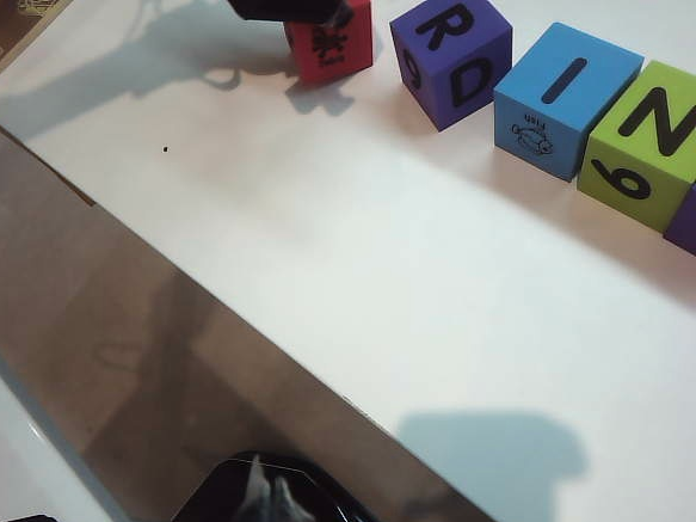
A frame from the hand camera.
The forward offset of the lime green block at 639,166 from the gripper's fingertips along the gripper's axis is 0.183 metres.
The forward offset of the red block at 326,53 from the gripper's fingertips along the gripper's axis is 0.323 metres.
